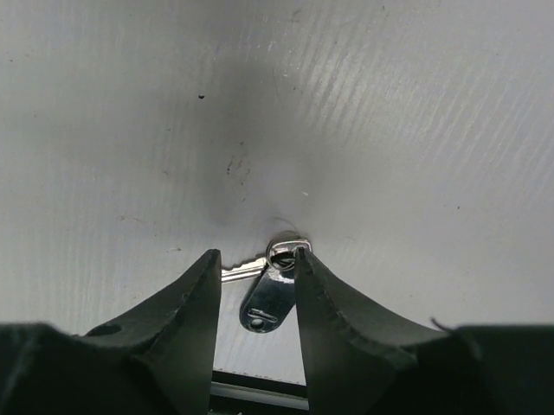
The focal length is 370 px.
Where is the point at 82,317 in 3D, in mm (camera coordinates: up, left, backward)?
(-54, 95, -177)

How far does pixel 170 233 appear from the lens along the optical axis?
0.529 ft

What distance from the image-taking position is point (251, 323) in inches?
7.22

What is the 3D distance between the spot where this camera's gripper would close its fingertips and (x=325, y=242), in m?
0.036

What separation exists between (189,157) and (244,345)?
0.337 ft

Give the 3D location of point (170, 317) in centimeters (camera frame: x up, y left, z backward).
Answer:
(-2.4, 2.3, -7.9)

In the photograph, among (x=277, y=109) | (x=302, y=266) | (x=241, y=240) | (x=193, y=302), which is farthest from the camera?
(x=241, y=240)

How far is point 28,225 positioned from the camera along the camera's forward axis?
0.507 feet

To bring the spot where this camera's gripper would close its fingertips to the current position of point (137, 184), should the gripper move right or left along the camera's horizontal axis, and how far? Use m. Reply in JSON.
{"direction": "left", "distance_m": 0.049}

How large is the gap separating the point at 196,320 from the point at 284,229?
3.25 inches

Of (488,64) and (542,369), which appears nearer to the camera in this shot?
(542,369)

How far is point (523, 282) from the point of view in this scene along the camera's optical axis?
18.5 cm

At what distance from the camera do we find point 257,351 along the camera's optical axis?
19.3 cm

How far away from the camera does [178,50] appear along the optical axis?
13.1 cm

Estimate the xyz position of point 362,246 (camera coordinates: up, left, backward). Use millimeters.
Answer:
(-18, -38, -171)

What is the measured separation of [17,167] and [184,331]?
0.384 ft

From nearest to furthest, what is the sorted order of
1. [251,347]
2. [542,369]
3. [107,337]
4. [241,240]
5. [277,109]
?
[542,369] → [107,337] → [277,109] → [241,240] → [251,347]

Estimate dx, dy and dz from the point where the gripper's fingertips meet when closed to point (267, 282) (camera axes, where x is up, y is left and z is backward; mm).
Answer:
(-16, -4, -25)

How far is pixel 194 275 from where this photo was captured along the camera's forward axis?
11.1 cm

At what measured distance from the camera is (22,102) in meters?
0.134

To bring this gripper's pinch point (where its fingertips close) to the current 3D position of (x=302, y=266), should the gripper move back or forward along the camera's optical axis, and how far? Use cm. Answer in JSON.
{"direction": "back", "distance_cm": 2.7}

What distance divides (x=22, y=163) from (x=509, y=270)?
0.221m

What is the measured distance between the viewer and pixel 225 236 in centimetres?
16.4

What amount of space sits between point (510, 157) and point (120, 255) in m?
0.171

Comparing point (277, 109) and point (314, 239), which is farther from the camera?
point (314, 239)

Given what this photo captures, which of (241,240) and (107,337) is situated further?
(241,240)

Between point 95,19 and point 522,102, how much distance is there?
0.160 metres
